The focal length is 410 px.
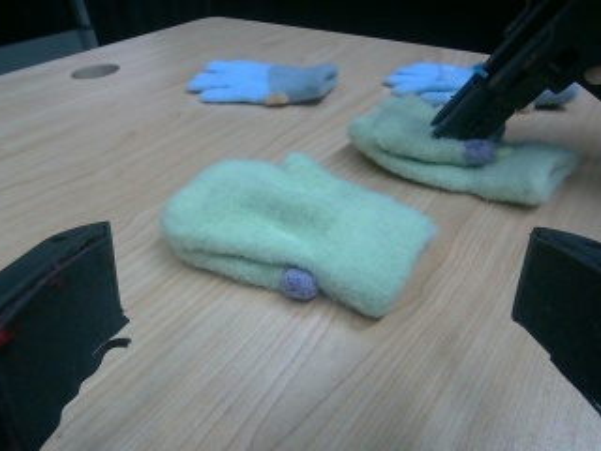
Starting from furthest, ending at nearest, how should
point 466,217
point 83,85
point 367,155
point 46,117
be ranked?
point 83,85 → point 46,117 → point 367,155 → point 466,217

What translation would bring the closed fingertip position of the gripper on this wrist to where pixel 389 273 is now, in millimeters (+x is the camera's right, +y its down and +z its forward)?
(31, 11, 45)

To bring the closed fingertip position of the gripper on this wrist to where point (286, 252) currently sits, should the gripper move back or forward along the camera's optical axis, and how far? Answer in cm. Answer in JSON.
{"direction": "forward", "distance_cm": 5.3}

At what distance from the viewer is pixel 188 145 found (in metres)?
0.28

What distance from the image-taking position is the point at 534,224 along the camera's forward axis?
0.21 metres

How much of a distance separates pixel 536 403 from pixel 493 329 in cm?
2.9

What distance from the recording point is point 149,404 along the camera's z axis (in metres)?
0.13

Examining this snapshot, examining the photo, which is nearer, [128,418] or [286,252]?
[128,418]

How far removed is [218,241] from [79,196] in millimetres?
114

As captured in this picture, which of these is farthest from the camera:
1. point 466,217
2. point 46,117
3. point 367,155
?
point 46,117

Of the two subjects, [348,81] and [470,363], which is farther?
[348,81]

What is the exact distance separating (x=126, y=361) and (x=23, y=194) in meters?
0.15

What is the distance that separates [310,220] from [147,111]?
0.22 m

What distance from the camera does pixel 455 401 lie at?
0.14 meters

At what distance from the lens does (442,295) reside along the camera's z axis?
17.0cm

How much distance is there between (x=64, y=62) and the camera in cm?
45.2

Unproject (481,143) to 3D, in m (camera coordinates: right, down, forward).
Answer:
(0.097, -0.044, 0.223)

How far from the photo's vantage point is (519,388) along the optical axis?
139 mm

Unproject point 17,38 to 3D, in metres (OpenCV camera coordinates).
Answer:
(-1.066, -0.705, 1.468)

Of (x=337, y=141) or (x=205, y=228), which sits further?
(x=337, y=141)

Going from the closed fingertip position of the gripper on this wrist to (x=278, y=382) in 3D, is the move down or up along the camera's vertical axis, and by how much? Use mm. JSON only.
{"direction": "down", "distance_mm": 47}

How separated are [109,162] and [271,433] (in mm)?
209

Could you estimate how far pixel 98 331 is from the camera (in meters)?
0.08

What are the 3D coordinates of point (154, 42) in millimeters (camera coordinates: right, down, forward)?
(-186, -234, 510)

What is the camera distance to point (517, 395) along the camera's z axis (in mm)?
137

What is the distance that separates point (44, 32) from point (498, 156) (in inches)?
70.97

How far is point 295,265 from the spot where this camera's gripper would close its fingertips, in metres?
0.05
